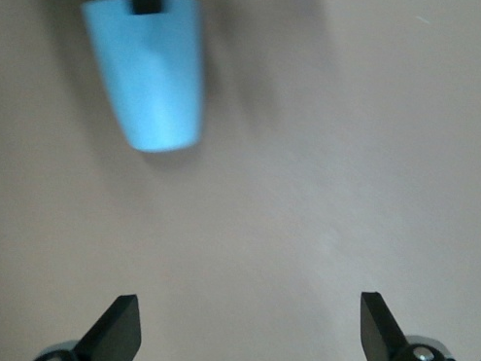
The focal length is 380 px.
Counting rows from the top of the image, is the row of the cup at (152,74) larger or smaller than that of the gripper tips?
Smaller
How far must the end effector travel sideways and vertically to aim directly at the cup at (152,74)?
Left 2.9 inches / up 4.3 inches
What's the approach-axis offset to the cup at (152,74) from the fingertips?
4.3 inches
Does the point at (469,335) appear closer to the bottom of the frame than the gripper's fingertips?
Yes
